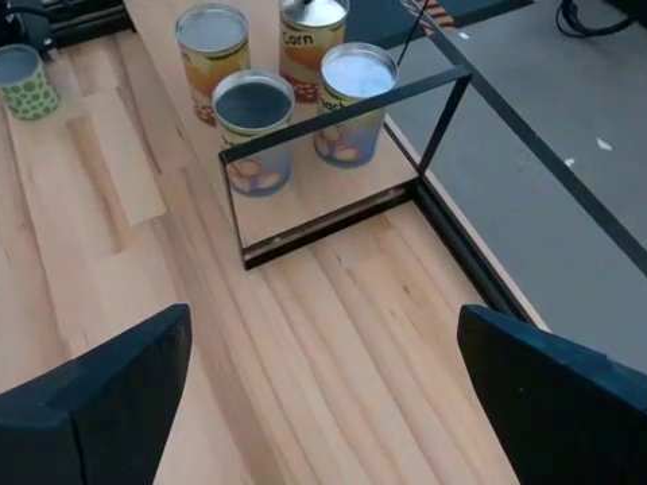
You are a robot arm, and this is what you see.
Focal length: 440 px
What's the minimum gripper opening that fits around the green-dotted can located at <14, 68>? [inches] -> 2
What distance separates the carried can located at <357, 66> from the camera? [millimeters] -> 385
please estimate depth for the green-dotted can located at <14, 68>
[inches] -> 20
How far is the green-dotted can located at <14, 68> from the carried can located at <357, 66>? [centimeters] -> 39
